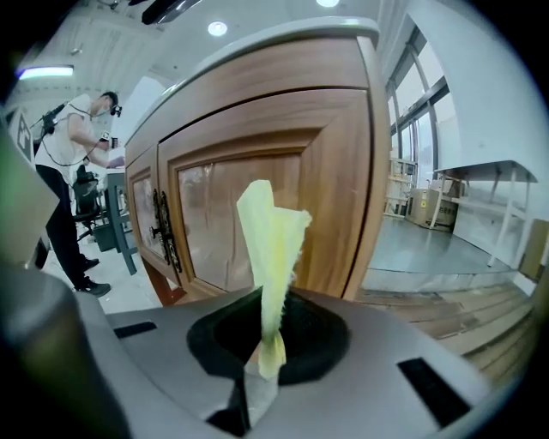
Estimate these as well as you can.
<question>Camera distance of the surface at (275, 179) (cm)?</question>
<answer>Close to 10.7 cm.</answer>
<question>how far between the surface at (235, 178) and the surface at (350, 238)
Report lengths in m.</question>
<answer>Estimated: 0.115 m.</answer>
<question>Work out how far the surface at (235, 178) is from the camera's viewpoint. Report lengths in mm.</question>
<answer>Somewhere near 121 mm.</answer>
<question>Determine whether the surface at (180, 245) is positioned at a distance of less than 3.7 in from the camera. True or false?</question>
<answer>False.</answer>
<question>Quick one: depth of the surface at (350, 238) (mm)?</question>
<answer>Close to 90 mm.</answer>
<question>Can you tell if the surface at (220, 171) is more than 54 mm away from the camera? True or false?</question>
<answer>True.</answer>
